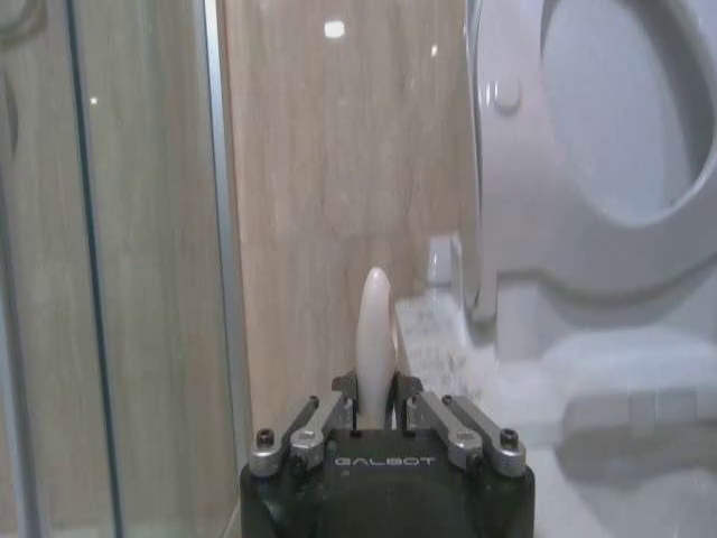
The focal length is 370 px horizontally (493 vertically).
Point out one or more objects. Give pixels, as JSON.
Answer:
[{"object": "slim white toilet brush", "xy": [374, 342]}]

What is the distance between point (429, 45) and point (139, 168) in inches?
22.08

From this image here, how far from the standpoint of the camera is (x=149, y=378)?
0.516 metres

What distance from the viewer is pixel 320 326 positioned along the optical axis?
0.732 meters

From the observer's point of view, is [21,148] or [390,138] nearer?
[21,148]

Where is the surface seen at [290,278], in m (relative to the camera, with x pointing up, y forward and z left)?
(-0.011, 0.740, 0.142)

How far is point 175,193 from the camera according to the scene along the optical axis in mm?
591

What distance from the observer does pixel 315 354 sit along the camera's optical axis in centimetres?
73.0

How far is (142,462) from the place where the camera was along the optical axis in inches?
19.70

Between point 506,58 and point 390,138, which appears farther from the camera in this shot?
point 390,138

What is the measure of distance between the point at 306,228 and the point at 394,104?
0.858 ft

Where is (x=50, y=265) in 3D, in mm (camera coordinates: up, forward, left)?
(4, 343, 292)

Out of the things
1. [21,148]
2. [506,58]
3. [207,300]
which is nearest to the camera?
[21,148]

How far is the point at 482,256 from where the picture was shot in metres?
0.435

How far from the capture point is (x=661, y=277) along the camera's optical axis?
44.5cm

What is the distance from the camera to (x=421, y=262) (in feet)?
2.433

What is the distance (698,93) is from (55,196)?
2.371ft

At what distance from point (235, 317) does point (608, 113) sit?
0.663 meters
